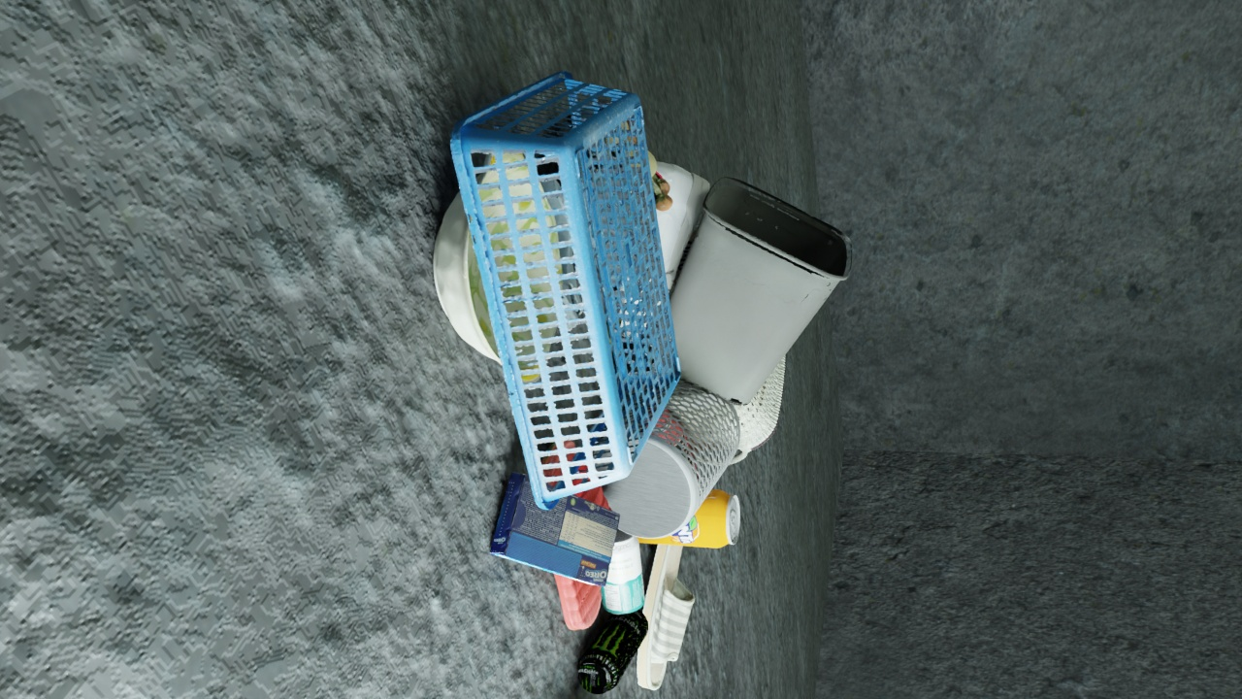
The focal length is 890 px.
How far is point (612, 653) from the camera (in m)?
1.071
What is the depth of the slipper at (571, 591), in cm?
101.1
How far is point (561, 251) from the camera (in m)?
0.963
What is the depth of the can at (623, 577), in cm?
112.0
